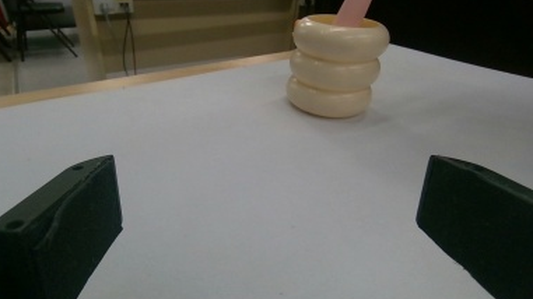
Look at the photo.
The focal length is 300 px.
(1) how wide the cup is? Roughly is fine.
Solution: 10 cm.
